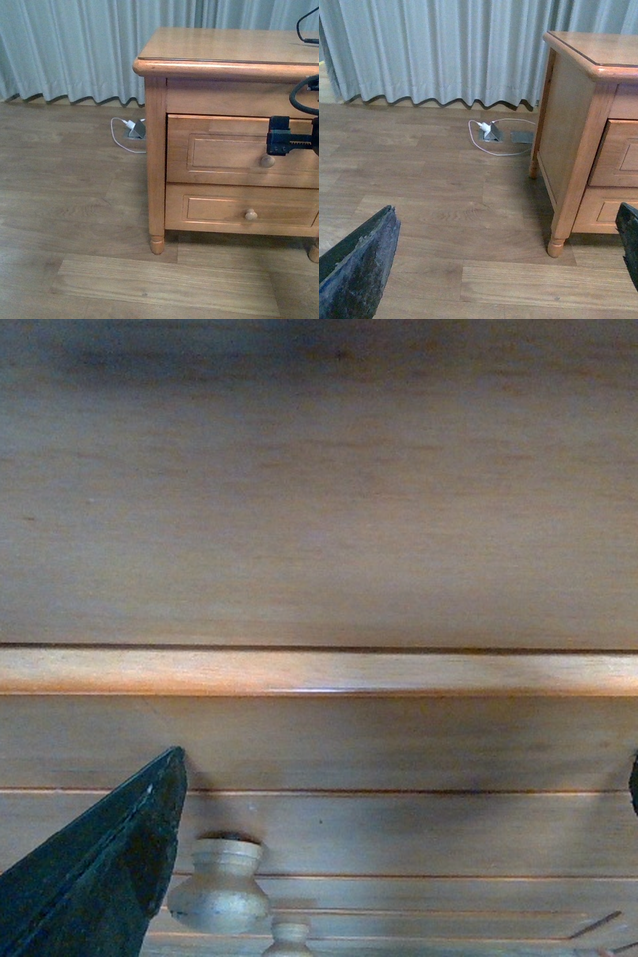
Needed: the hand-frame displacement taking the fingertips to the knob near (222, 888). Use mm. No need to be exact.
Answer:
left: 38 / down: 40 / forward: 1
